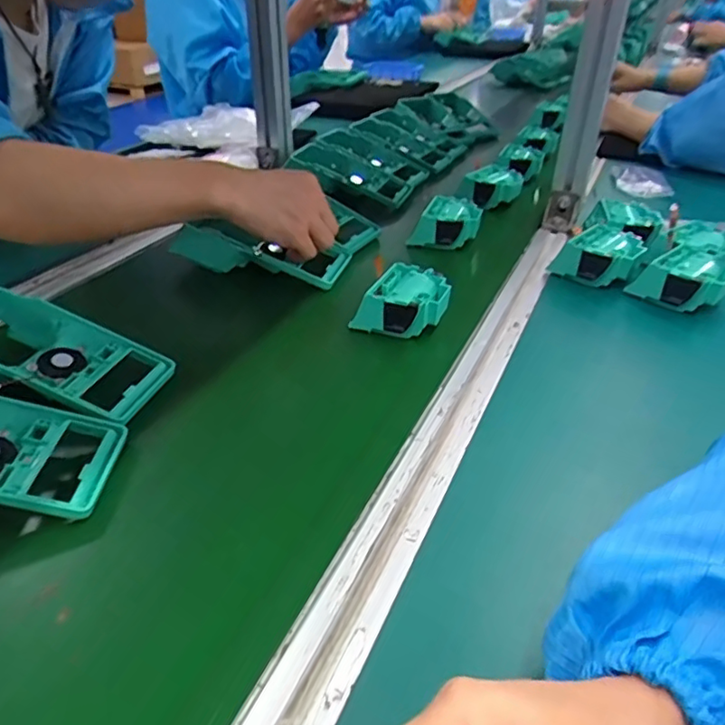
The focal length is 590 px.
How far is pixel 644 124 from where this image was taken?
1.09 meters

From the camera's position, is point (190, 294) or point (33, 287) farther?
point (190, 294)

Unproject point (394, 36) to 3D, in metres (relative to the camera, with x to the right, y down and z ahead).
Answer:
(0.128, -1.299, 2.349)

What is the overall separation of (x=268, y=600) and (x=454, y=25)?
218.3 cm

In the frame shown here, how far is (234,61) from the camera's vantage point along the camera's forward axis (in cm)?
131.1

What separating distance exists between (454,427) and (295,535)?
1.515ft

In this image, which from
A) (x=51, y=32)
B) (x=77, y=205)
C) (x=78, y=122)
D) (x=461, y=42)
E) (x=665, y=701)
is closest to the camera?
(x=665, y=701)

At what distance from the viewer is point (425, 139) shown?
1.03m

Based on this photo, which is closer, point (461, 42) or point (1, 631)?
point (1, 631)

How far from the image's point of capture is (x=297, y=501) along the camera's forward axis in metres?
0.80

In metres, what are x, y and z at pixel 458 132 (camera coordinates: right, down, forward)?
(0.179, -0.427, 1.093)

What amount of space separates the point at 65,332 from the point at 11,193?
0.13 meters

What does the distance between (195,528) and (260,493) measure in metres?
0.10

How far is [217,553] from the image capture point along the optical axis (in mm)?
800

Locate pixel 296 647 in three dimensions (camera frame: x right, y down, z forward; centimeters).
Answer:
(-3.2, 14.1, 29.2)

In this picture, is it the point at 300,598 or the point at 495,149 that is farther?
the point at 495,149

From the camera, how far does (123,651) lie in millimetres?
750

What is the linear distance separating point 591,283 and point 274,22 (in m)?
0.58

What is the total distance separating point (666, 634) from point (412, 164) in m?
0.81

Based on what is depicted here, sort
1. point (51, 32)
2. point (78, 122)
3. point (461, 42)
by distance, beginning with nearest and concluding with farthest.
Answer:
point (51, 32) < point (78, 122) < point (461, 42)

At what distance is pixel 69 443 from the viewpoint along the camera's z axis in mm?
418

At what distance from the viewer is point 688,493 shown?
0.907 ft

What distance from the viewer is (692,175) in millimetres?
922
